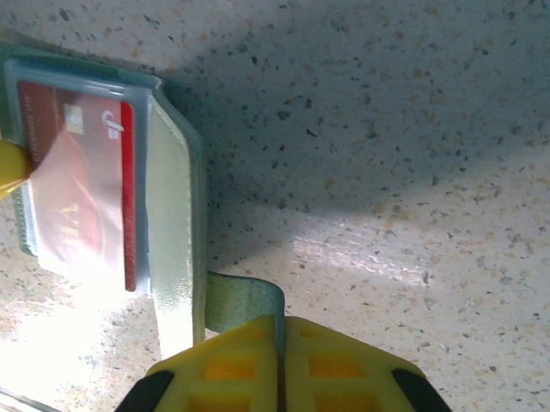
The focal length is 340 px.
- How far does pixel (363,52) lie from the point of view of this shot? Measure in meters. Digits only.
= 0.106
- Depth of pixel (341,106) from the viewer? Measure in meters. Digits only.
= 0.114
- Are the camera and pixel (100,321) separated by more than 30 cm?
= no
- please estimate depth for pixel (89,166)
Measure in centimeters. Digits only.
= 13.6
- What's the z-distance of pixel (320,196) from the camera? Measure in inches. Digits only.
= 5.0
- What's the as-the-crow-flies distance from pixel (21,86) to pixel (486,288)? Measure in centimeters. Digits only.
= 19.5
